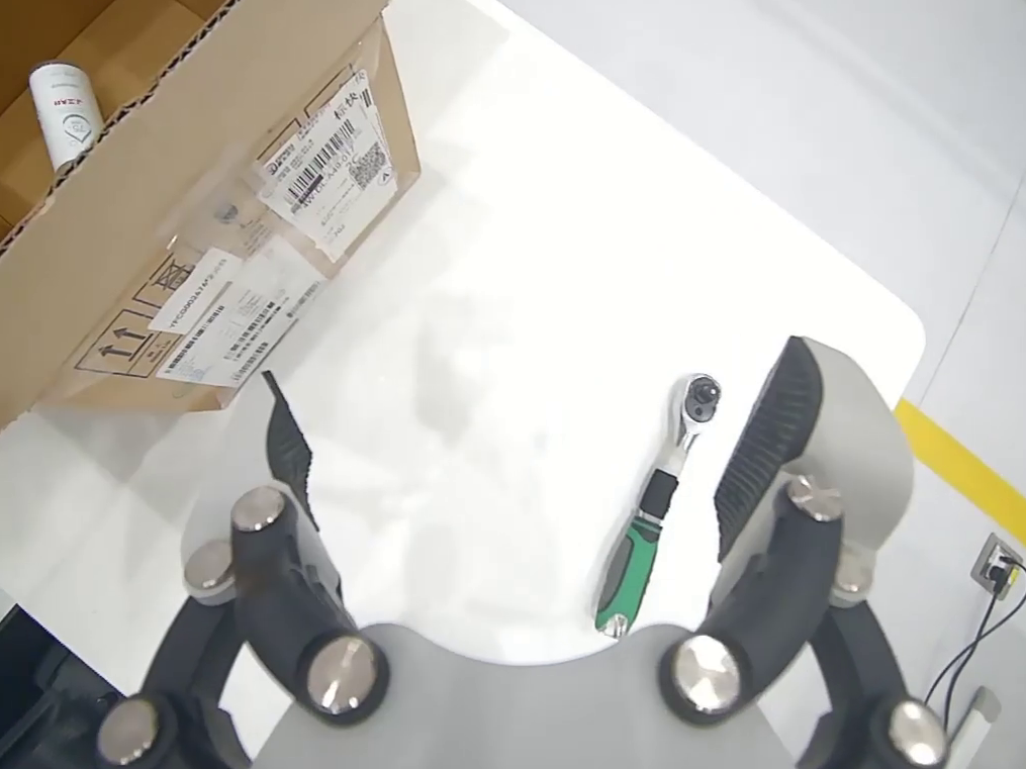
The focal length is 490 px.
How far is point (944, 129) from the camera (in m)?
1.206
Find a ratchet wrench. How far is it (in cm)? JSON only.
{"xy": [694, 403], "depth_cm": 35.2}
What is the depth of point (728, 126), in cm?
112.2
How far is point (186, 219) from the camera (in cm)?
20.2
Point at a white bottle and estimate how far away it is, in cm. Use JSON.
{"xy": [70, 118], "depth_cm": 31.4}
